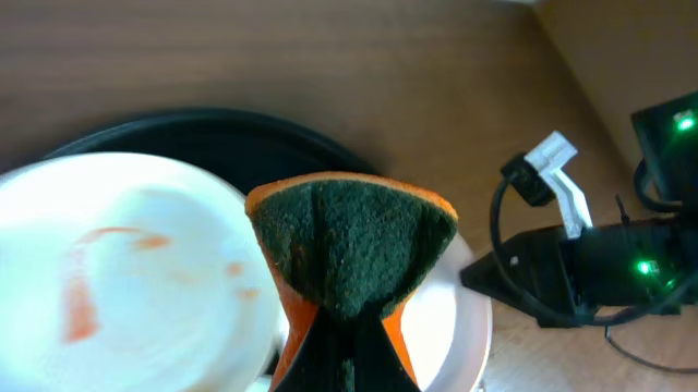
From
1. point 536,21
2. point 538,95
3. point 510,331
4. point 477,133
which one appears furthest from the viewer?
point 536,21

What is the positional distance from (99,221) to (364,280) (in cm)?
21.7

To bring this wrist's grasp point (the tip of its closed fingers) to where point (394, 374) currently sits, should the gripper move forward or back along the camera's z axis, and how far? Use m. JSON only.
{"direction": "back", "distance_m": 0.034}

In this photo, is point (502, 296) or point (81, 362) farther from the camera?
point (502, 296)

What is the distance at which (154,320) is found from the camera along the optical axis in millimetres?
219

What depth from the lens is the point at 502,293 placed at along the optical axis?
281mm

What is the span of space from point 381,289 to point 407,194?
2.6cm

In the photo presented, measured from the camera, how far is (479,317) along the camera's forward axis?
0.312 metres

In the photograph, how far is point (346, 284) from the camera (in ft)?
0.286

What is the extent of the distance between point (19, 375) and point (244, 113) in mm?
219

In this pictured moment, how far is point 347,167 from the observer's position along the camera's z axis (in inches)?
13.41

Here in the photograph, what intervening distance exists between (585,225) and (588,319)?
6.7 cm

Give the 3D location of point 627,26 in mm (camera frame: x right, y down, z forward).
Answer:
(499, -305, 629)

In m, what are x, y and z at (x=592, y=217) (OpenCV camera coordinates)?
(0.378, 0.032, 0.545)

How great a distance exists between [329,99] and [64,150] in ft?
0.787

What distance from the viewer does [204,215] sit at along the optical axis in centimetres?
26.0

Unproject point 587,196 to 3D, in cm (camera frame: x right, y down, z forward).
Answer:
(37.9, 0.0, 55.9)

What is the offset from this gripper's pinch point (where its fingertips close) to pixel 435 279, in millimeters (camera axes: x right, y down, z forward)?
(81, 44, 235)

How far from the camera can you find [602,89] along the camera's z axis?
68.2cm

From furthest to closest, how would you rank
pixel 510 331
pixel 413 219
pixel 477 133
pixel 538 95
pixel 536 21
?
pixel 536 21 → pixel 538 95 → pixel 477 133 → pixel 510 331 → pixel 413 219

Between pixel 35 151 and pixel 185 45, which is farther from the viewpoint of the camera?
pixel 185 45

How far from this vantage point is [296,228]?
93 millimetres

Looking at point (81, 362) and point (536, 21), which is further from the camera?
point (536, 21)

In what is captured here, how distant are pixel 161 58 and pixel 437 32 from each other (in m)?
0.404

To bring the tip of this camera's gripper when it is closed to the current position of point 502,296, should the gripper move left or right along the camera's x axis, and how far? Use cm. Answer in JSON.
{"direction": "right", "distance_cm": 12.3}

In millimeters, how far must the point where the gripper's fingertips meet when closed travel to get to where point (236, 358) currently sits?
164

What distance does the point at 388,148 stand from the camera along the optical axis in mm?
398
